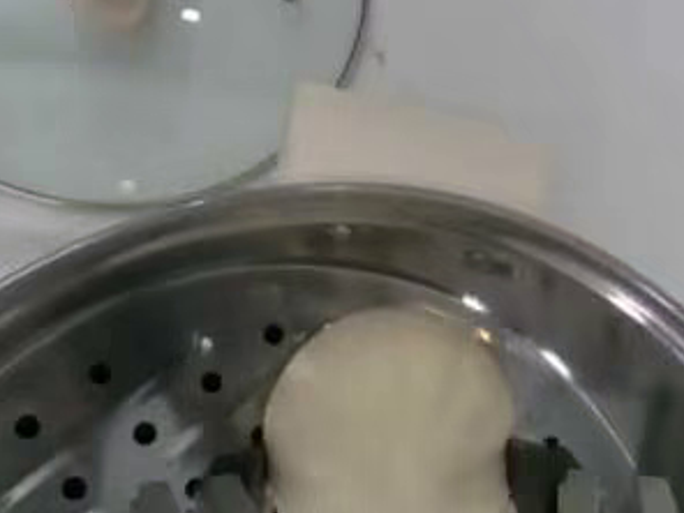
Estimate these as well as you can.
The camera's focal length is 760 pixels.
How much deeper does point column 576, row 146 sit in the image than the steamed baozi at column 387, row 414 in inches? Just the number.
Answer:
9.0
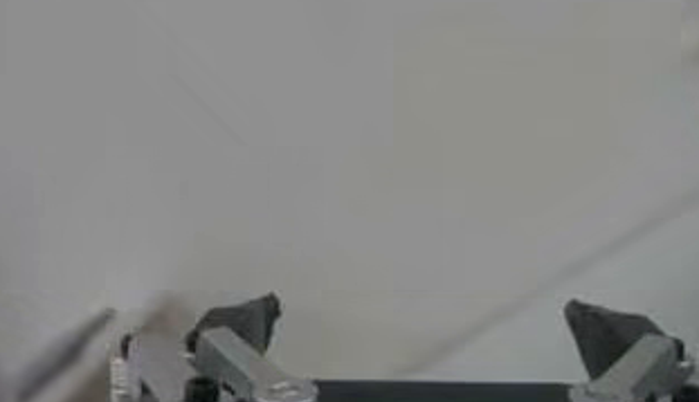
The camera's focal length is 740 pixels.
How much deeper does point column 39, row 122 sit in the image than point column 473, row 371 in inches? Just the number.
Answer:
4.0
